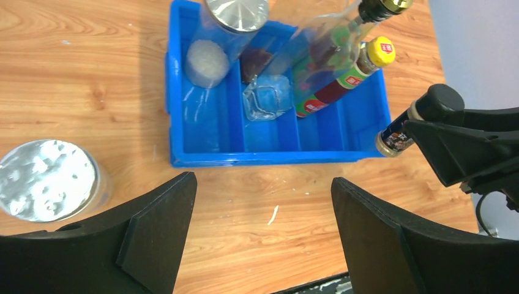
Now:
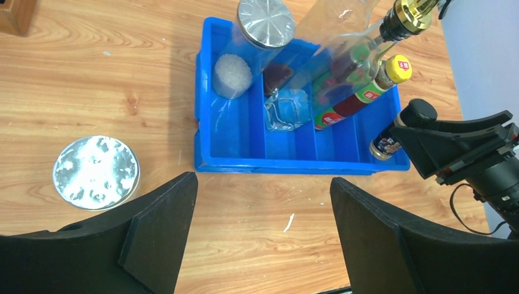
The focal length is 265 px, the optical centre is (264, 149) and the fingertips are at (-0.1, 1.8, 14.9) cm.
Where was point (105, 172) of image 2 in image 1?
[57, 179]
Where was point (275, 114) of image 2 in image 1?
[254, 102]
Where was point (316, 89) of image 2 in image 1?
[297, 75]
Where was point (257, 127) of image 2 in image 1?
[236, 118]
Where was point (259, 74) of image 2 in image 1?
[234, 60]
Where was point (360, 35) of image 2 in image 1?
[338, 16]
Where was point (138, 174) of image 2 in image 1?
[97, 178]
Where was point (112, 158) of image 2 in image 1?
[65, 163]
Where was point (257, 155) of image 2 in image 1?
[237, 147]
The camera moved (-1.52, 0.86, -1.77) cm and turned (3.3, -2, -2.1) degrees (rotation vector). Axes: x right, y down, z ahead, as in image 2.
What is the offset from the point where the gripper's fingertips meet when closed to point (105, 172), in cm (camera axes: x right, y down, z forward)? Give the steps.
In image 1: (57, 179)
Lens distortion: small
Corrected for the turn = (57, 179) rotated by (-3.3, 2, 2.1) degrees = (69, 186)
Disparity in x = 69 − 105 = -36 px
Pixels from centre = 69 − 264 = -195 px
Depth = (focal length × move right − pixels from centre × move ahead) / disparity = (265 × (-1.52) − (-195) × (-1.77)) / (-36) = (-402.8 − 345.15) / (-36) = -747.95 / (-36) = 20.8 cm
Right of the camera = (x − centre x) × depth / focal length = (105 − 264) × 20.8 / 265 = -12.5 cm
Down from the camera = (y − centre y) × depth / focal length = (172 − 149) × 20.8 / 265 = 1.8 cm
Offset = (right, down, depth) − fingertips = (-12.5, 1.8, 20.8) − (-0.1, 1.8, 14.9) = (-12.4, 0.0, 5.9) cm
Between the fingers? no
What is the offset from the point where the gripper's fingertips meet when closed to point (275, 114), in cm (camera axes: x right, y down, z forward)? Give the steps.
In image 1: (254, 102)
Lens distortion: small
Corrected for the turn = (254, 102) rotated by (-3.3, 2, 2.1) degrees = (265, 117)
Disparity in x = 265 − 275 = -10 px
Pixels from centre = 265 − 264 = 1 px
Depth = (focal length × move right − pixels from centre × move ahead) / disparity = (265 × (-1.52) − 1 × (-1.77)) / (-10) = (-402.8 − (-1.77)) / (-10) = -401.03 / (-10) = 40.1 cm
Right of the camera = (x − centre x) × depth / focal length = (275 − 264) × 40.1 / 265 = 1.7 cm
Down from the camera = (y − centre y) × depth / focal length = (114 − 149) × 40.1 / 265 = -5.3 cm
Offset = (right, down, depth) − fingertips = (1.7, -5.3, 40.1) − (-0.1, 1.8, 14.9) = (1.8, -7.1, 25.2) cm
Between the fingers? no
